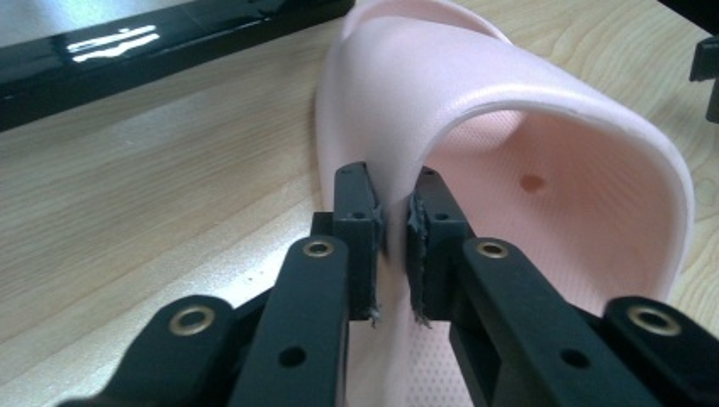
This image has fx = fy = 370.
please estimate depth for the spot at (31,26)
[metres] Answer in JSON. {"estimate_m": 0.164}
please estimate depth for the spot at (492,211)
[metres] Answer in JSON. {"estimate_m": 0.166}
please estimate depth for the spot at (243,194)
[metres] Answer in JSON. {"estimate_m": 0.143}
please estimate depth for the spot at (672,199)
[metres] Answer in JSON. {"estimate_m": 0.093}
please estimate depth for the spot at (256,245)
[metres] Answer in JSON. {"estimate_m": 0.133}
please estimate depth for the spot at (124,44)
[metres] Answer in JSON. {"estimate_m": 0.156}
